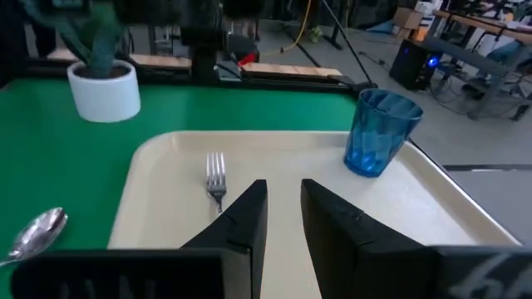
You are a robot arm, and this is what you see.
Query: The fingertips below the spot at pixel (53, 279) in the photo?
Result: No.
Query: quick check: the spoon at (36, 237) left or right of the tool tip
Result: The spoon at (36, 237)? left.
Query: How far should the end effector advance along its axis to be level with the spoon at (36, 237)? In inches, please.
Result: 4.3 in along the approach axis.
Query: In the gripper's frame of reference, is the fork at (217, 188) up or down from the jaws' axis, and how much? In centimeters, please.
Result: The up/down offset of the fork at (217, 188) from the tool axis, in the tool frame, is 11.7 cm down.
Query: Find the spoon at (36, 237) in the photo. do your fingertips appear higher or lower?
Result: In the photo, the fingertips appear higher than the spoon at (36, 237).
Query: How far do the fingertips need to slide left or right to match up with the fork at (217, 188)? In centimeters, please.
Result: Maybe 7.2 cm to the left.
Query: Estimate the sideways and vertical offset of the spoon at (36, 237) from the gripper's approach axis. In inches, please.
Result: It's 8.9 in to the left and 4.5 in down.
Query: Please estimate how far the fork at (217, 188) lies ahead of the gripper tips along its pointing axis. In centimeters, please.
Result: About 21.3 cm.
